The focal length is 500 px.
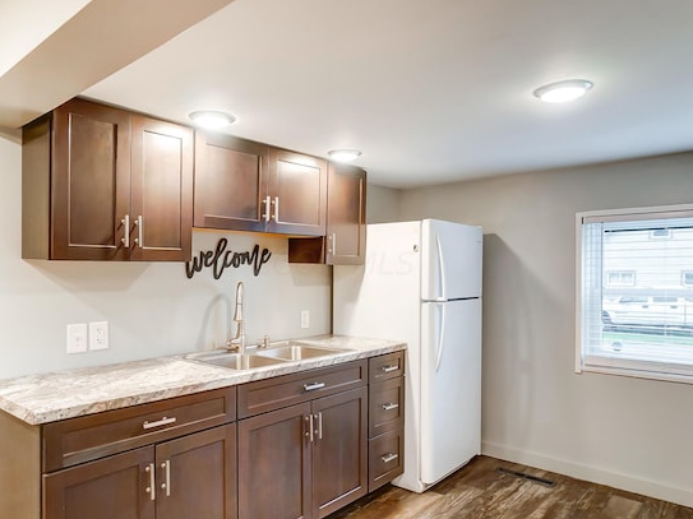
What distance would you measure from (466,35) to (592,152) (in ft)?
6.18

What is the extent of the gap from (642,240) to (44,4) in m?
3.36

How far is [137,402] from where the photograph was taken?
6.00 feet

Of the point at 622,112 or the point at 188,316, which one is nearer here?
the point at 622,112

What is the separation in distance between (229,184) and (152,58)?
98 cm

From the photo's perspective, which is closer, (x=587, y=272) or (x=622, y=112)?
(x=622, y=112)

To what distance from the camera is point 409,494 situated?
3172 mm

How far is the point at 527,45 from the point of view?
161 cm

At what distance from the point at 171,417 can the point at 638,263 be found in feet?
9.66

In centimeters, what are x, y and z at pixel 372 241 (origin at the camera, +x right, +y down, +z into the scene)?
(18, -12, 346)

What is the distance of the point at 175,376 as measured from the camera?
213 centimetres

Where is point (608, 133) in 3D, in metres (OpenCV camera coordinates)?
(1.36, -0.66, 2.64)

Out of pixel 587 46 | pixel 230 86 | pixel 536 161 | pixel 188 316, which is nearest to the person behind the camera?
pixel 587 46

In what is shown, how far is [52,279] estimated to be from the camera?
219cm

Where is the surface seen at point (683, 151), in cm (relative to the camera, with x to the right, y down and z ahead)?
(200, -65, 303)

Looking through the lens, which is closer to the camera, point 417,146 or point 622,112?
point 622,112

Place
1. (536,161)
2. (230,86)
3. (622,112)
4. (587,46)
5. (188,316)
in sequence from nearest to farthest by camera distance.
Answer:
(587,46) < (230,86) < (622,112) < (188,316) < (536,161)

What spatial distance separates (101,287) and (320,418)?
51.2 inches

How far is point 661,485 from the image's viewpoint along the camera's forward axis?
3121mm

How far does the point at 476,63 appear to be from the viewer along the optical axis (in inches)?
68.8

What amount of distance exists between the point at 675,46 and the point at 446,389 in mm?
2308

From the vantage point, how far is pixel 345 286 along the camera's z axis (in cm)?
359

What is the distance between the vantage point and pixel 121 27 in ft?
3.81
